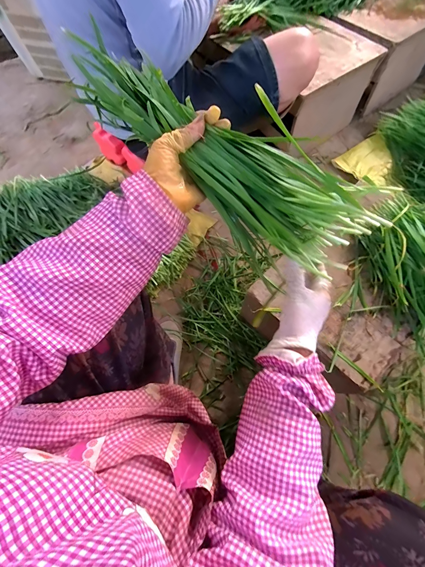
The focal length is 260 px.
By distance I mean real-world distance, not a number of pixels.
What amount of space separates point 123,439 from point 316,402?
0.236 m

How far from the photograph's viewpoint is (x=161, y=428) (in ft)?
1.157

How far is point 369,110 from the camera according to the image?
1.056 m

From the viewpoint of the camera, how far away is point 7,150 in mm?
1075

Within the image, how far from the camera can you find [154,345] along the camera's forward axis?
47.2 cm

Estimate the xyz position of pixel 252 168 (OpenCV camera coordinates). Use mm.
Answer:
(45, -130, 297)

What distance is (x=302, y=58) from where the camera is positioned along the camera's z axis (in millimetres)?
562

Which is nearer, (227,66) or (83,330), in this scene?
(83,330)

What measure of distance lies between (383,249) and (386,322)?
0.148 meters

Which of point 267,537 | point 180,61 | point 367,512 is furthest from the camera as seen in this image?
point 180,61

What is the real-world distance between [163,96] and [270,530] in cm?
46.6

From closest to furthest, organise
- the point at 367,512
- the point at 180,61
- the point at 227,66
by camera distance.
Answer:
the point at 367,512 < the point at 180,61 < the point at 227,66

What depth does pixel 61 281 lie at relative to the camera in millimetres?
273

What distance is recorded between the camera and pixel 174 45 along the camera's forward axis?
48.7cm

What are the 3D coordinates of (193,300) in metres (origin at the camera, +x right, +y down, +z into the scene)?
(-0.055, 0.050, 0.766)

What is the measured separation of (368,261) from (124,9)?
0.684 m

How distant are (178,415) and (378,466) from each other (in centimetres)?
53.2

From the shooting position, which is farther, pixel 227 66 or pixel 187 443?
pixel 227 66

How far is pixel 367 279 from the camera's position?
561 mm

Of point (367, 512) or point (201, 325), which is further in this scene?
point (201, 325)

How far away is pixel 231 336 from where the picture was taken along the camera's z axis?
0.719m

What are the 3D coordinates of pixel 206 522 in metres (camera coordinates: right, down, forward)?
(-0.006, 0.258, 0.284)

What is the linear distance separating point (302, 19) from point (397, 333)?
3.535ft
